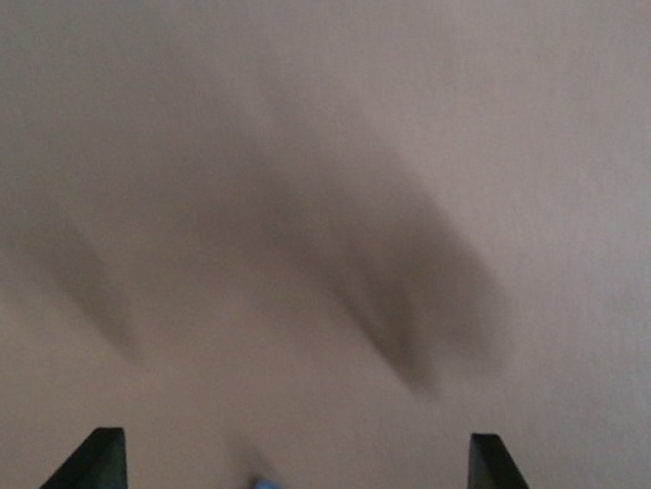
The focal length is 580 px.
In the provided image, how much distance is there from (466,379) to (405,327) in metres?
0.03

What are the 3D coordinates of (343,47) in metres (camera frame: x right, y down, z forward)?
(0.005, -0.055, 0.163)

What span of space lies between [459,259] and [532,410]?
0.05 meters

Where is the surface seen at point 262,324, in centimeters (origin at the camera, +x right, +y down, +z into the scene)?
(-2.0, 2.6, 18.9)

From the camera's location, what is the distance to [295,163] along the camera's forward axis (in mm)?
173

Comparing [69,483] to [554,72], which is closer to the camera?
[69,483]

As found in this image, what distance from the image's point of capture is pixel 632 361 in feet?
0.56

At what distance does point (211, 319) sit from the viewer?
192 millimetres

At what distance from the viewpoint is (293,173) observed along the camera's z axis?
0.17 metres

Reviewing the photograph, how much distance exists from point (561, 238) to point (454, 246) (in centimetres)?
3.0

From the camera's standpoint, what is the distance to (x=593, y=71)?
0.500 feet

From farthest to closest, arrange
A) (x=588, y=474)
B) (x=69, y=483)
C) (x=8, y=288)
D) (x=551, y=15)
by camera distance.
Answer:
1. (x=8, y=288)
2. (x=588, y=474)
3. (x=551, y=15)
4. (x=69, y=483)

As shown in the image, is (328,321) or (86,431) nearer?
(328,321)

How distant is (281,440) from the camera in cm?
19.8

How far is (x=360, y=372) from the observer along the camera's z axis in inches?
7.34

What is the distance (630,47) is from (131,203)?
151mm

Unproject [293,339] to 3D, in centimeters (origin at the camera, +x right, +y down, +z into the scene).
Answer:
(-1.0, 3.0, 18.8)

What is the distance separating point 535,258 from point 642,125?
4.5cm

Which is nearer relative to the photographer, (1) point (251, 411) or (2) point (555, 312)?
(2) point (555, 312)

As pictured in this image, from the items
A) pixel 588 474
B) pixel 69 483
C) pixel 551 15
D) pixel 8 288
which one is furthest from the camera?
pixel 8 288

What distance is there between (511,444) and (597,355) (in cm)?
3.9

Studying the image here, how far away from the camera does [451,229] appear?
0.557 ft

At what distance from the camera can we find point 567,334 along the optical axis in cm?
17.1
